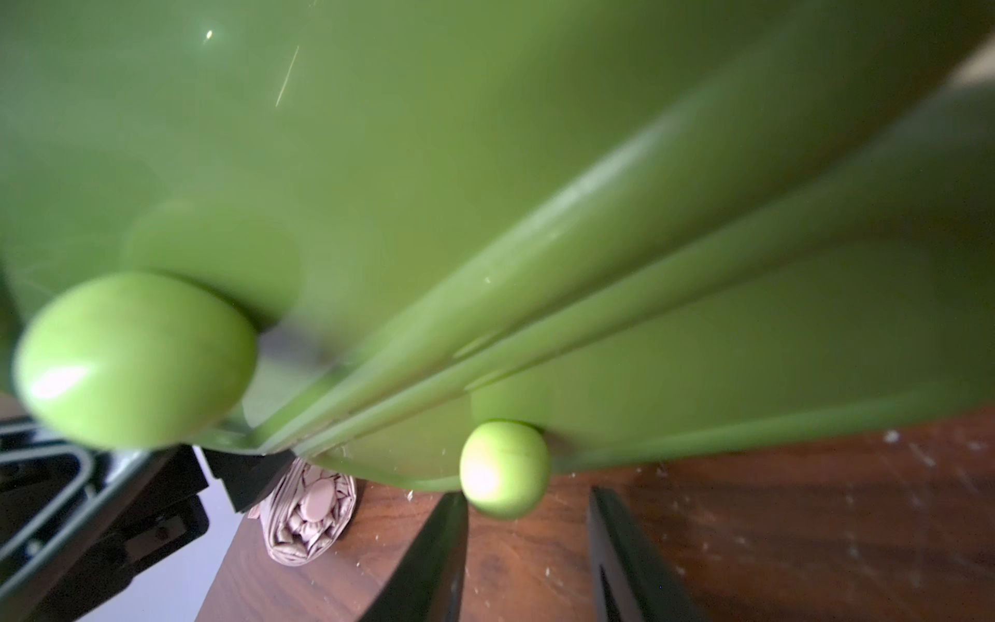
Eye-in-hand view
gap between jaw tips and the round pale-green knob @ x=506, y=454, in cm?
2.5 cm.
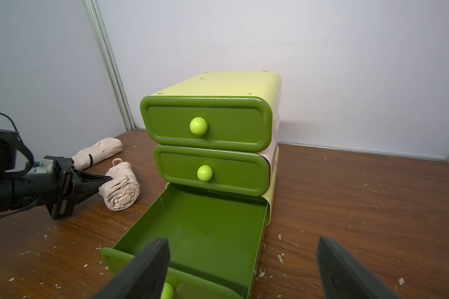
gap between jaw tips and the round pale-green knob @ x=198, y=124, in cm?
18.0 cm.
